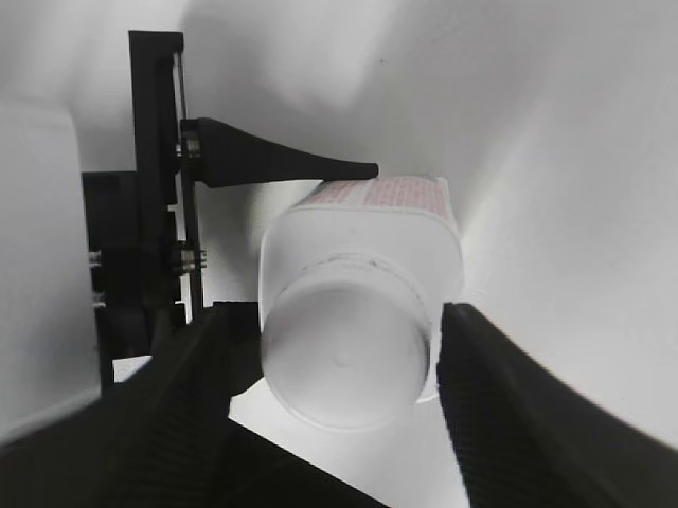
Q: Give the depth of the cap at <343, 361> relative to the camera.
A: 0.118 m
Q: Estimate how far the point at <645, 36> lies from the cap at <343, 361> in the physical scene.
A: 0.171 m
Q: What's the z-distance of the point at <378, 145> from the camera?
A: 0.226 m
